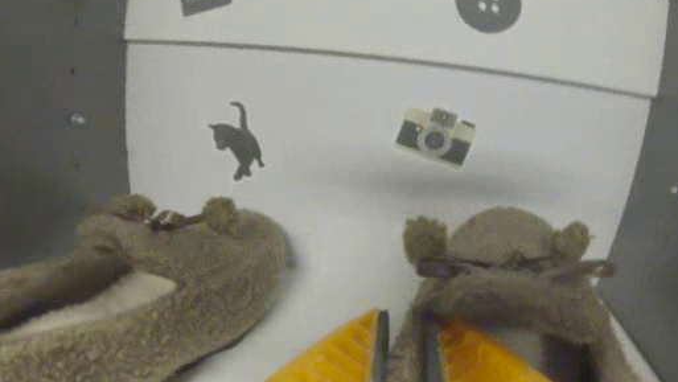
The straight-line distance between the white shelf @ <325, 246> and the spot at <592, 113> is 7.7 in.
The straight-line distance between the spot at <524, 37> and the spot at <66, 214> is 12.0 in.
The straight-line distance between the spot at <177, 4> and the spot at <534, 198> is 10.5 in.
